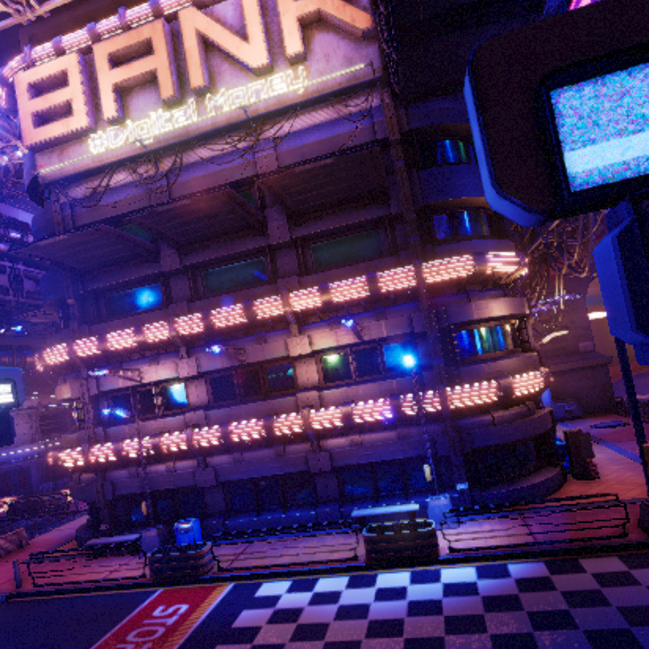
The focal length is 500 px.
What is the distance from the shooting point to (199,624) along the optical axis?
1320 cm

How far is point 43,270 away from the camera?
34.4m

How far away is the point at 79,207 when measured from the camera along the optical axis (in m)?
23.0

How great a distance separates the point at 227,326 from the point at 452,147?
38.4 ft

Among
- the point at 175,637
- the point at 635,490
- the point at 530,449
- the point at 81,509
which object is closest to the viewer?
the point at 175,637

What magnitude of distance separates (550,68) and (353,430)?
18168mm

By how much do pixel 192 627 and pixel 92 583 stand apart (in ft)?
21.6

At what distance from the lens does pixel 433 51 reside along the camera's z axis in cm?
1714

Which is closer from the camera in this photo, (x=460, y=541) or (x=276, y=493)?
(x=460, y=541)

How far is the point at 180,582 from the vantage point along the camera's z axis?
16344mm

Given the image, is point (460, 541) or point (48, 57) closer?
point (460, 541)

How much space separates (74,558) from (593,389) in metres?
35.2

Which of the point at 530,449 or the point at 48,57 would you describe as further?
the point at 48,57

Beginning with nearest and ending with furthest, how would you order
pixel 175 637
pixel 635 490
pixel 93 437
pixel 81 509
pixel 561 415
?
1. pixel 175 637
2. pixel 635 490
3. pixel 93 437
4. pixel 81 509
5. pixel 561 415

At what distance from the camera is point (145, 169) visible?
2187 cm

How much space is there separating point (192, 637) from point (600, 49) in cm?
1456

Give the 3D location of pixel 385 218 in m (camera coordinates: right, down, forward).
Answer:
(2.32, -4.13, 20.27)

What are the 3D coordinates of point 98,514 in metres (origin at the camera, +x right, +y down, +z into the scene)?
(-10.43, 8.76, 22.18)

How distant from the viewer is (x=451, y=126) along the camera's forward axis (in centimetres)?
2058

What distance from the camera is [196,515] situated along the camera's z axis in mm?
21334

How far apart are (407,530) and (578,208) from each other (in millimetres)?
14707

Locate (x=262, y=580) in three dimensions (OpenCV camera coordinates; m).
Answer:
(-2.03, 8.26, 15.69)

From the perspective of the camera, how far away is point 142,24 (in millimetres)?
22310
